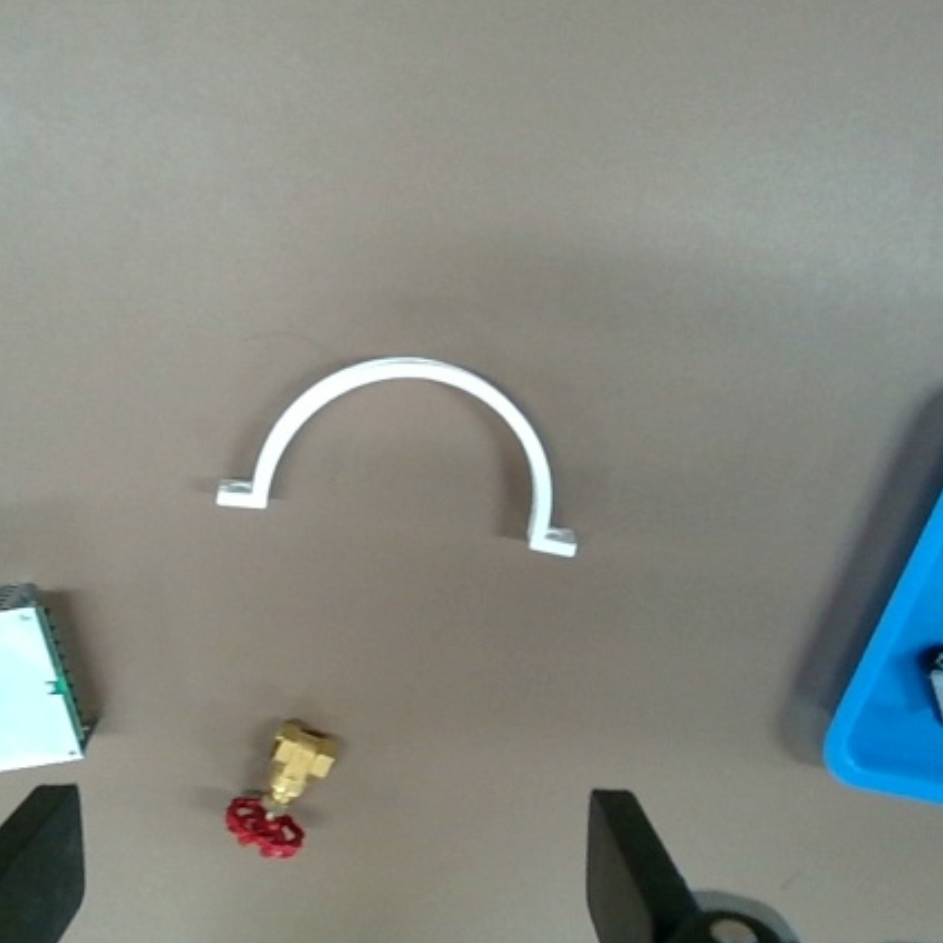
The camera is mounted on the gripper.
> The white curved clip at x=236, y=491: nearer than 6 inches to the end effector's fingertips? Reply YES or NO.
NO
